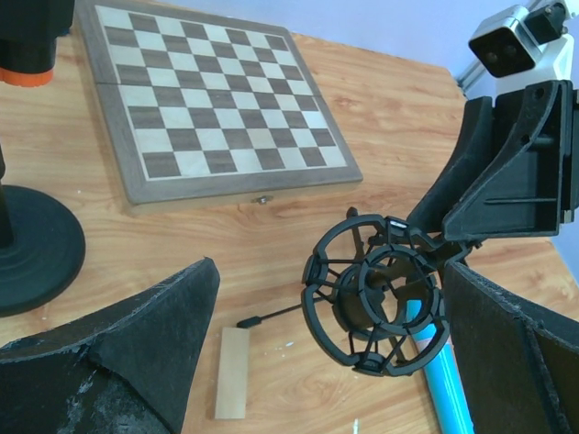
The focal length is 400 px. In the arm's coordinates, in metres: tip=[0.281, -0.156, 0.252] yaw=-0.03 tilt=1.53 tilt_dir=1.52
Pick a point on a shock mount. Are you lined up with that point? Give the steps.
Shock mount: pixel (375, 307)
Where the gripper would land, going straight down: (192, 402)
Offset right in the picture ~ 0.058 m
Offset up in the picture ~ 0.020 m
Picture right, in the arm's axes = (cos(yaw), sin(yaw)) = (cos(-0.03), sin(-0.03)) = (1.000, -0.030)
Picture up, in the arm's axes = (-sin(yaw), cos(yaw)) = (0.030, 1.000)
Move = offset right * picture right + offset up * picture up = 0.058 * (1.000, -0.030) + 0.020 * (0.030, 1.000) = (0.059, 0.018) m
New position = tip + move = (0.281, -0.156) + (0.059, 0.018) = (0.340, -0.138) m
Length of the move = sqrt(0.059**2 + 0.018**2) = 0.062 m
Lined up (within 0.02 m)? 0.062 >= 0.02, so no
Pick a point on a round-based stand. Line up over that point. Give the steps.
Round-based stand: pixel (3, 253)
Where the gripper would land, going straight down: (192, 402)
Offset right in the picture ~ -0.163 m
Offset up in the picture ~ 0.082 m
Picture right, in the arm's axes = (cos(yaw), sin(yaw)) = (cos(-0.03), sin(-0.03)) = (1.000, -0.030)
Picture up, in the arm's axes = (-sin(yaw), cos(yaw)) = (0.030, 1.000)
Move = offset right * picture right + offset up * picture up = -0.163 * (1.000, -0.030) + 0.082 * (0.030, 1.000) = (-0.161, 0.087) m
New position = tip + move = (0.281, -0.156) + (-0.161, 0.087) = (0.120, -0.069) m
Length of the move = sqrt((-0.161)**2 + 0.087**2) = 0.183 m
Lined up to begin with (within 0.02 m)? 0.183 >= 0.02, so no
